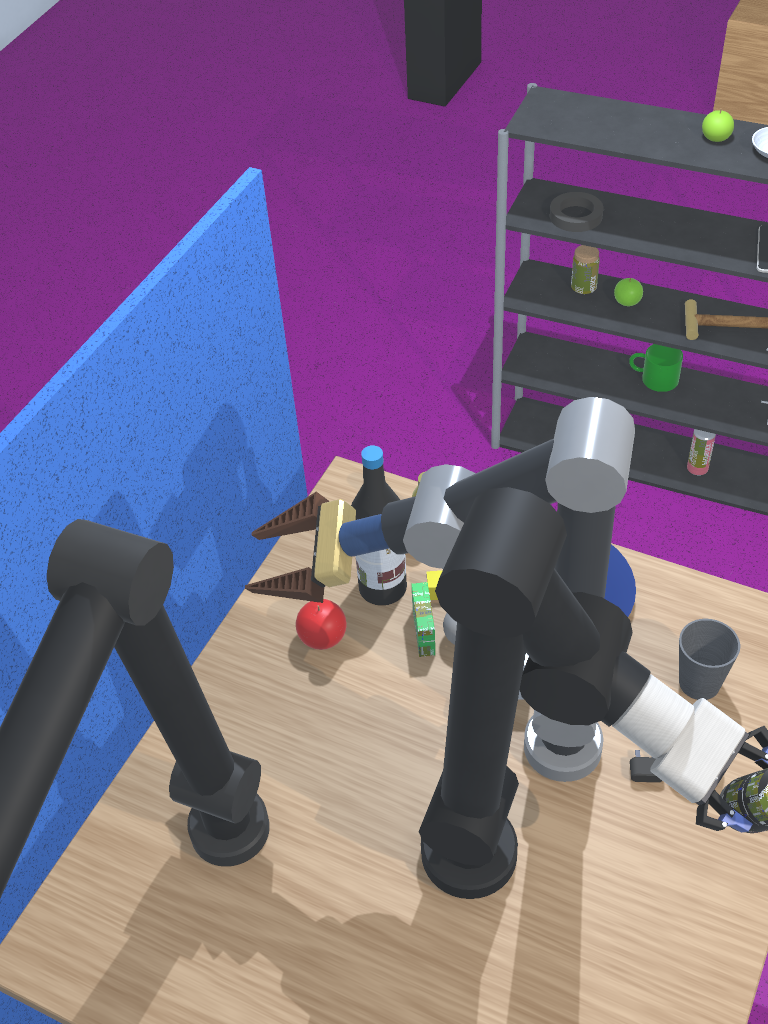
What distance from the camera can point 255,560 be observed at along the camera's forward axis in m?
2.179

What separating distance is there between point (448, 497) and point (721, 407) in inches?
68.94

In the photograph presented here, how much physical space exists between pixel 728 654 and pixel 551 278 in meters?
1.424

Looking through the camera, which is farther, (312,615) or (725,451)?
(725,451)

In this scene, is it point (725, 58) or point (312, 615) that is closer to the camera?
point (312, 615)

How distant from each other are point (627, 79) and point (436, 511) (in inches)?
137.47

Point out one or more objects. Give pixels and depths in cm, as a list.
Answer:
- plug (642, 769): 171.0 cm
- box (423, 619): 183.9 cm

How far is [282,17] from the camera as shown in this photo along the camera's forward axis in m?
4.863

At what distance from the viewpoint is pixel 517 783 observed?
1578 mm

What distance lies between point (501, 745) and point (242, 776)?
358 mm

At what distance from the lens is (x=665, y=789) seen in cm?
171.1

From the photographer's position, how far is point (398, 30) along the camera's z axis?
15.587 ft

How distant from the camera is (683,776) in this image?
4.237 ft

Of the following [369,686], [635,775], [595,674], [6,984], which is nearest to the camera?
[595,674]

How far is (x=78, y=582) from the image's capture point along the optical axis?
116.3 cm

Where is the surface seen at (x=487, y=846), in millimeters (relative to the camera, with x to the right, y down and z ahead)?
(125, 403, 1507)

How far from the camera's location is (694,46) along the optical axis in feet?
14.980

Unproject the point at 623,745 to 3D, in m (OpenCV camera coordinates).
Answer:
(0.337, 0.329, 1.760)
